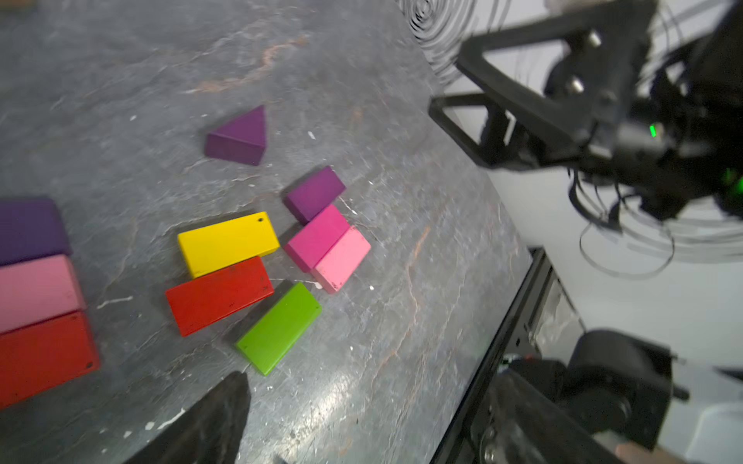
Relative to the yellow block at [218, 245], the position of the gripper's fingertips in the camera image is lower.
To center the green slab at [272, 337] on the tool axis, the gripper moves 3 inches to the left and 2 inches down.
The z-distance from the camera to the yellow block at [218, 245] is 7 inches.
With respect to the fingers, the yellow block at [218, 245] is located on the left.
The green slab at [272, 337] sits 7 inches from the camera.
